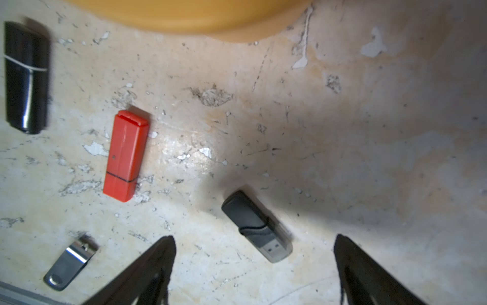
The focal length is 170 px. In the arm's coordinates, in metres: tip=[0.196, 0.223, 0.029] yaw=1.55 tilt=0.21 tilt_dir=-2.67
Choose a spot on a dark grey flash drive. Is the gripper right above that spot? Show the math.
Dark grey flash drive: pixel (253, 224)
Where the gripper would land: (249, 228)
Error right in the picture ≈ 0.002 m
Error up in the picture ≈ 0.003 m
Picture right, in the arm's axes = (cos(yaw), sin(yaw)) = (cos(1.55), sin(1.55)) = (0.021, 1.000)
Picture up, in the arm's axes = (-sin(yaw), cos(yaw)) = (-1.000, 0.021)
Move = error right × picture right + error up × picture up = 0.002 × (0.021, 1.000) + 0.003 × (-1.000, 0.021) = (-0.003, 0.002) m
Target = tip + move = (0.196, 0.223) + (-0.003, 0.002) = (0.193, 0.225) m
Length of the move = √((-0.003)² + 0.002²) = 0.004 m
Lined up (within 0.02 m)? 0.004 < 0.02, so yes
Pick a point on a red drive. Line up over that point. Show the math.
Red drive: pixel (126, 155)
Where the gripper would land: (249, 228)
Error right in the picture ≈ -0.075 m
Error up in the picture ≈ 0.043 m
Picture right, in the arm's axes = (cos(yaw), sin(yaw)) = (cos(1.55), sin(1.55)) = (0.021, 1.000)
Picture up, in the arm's axes = (-sin(yaw), cos(yaw)) = (-1.000, 0.021)
Move = error right × picture right + error up × picture up = -0.075 × (0.021, 1.000) + 0.043 × (-1.000, 0.021) = (-0.045, -0.074) m
Target = tip + move = (0.196, 0.223) + (-0.045, -0.074) = (0.151, 0.149) m
Length of the move = √((-0.045)² + (-0.074)²) = 0.087 m
Lined up before moving (within 0.02 m)? 0.087 ≥ 0.02, so no
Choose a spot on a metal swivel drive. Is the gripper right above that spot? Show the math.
Metal swivel drive: pixel (70, 264)
Where the gripper would land: (249, 228)
Error right in the picture ≈ -0.139 m
Error up in the picture ≈ -0.042 m
Picture right, in the arm's axes = (cos(yaw), sin(yaw)) = (cos(1.55), sin(1.55)) = (0.021, 1.000)
Picture up, in the arm's axes = (-sin(yaw), cos(yaw)) = (-1.000, 0.021)
Move = error right × picture right + error up × picture up = -0.139 × (0.021, 1.000) + (-0.042) × (-1.000, 0.021) = (0.039, -0.140) m
Target = tip + move = (0.196, 0.223) + (0.039, -0.140) = (0.235, 0.083) m
Length of the move = √(0.039² + (-0.140)²) = 0.145 m
Lined up (within 0.02 m)? 0.145 ≥ 0.02, so no
